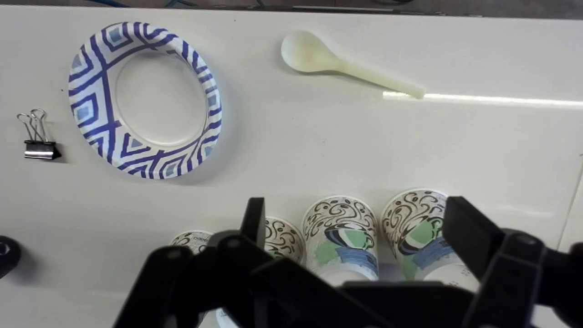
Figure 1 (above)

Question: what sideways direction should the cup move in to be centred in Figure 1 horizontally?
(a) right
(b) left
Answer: (b) left

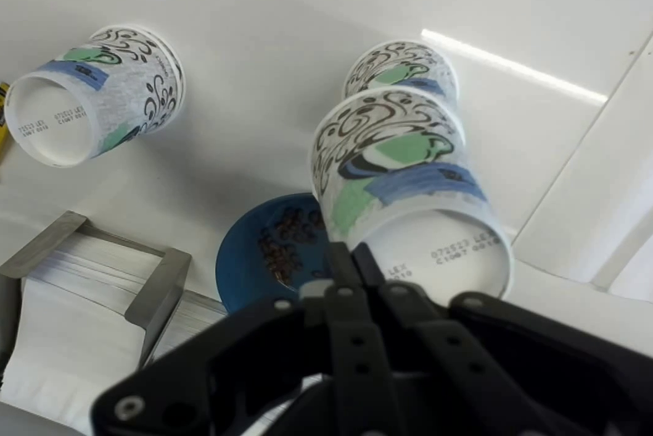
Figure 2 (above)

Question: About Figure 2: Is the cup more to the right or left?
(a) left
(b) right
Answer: (a) left

